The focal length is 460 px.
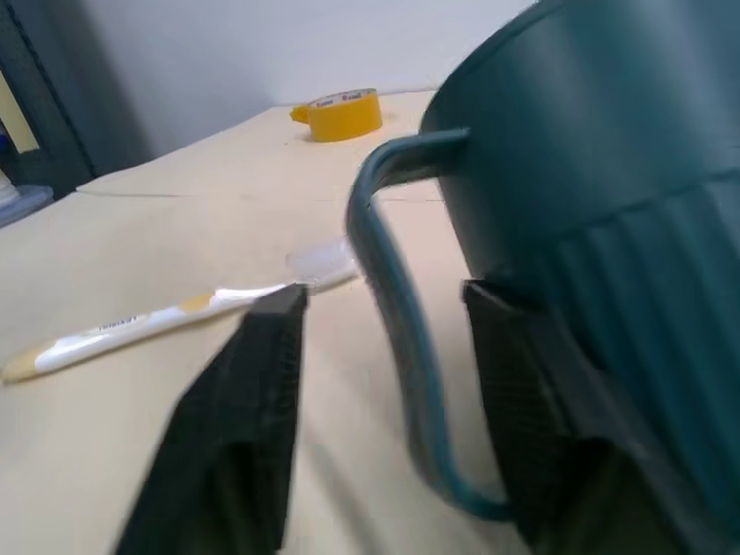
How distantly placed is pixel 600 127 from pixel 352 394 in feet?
0.40

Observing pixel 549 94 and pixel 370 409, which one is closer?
pixel 549 94

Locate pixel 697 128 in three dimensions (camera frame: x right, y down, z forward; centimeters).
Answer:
(5.4, -2.4, 7.4)

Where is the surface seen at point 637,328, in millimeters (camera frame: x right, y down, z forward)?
(44, 8, 72)

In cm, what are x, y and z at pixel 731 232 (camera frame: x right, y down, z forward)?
(5.6, -0.7, 6.9)

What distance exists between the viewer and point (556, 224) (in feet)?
0.26

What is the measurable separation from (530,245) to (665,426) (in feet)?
0.12

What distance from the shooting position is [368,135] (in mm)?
509

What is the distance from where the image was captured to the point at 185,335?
0.757ft

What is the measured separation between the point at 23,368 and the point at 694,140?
0.27m

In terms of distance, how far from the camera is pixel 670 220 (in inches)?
2.80

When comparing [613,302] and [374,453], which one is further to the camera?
[374,453]

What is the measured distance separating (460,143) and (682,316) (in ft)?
0.17

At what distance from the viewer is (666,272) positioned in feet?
0.23

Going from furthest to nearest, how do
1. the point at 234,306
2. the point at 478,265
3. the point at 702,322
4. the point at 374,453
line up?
1. the point at 234,306
2. the point at 374,453
3. the point at 478,265
4. the point at 702,322

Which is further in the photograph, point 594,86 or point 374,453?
point 374,453

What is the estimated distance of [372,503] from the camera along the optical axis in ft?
0.42

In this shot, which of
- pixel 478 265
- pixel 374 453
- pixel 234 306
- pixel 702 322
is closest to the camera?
pixel 702 322

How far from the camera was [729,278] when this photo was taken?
0.223 ft

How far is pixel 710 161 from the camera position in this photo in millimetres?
72

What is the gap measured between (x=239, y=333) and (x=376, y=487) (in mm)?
81

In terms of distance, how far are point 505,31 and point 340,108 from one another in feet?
1.43

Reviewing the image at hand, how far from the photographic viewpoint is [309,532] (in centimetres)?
12.4
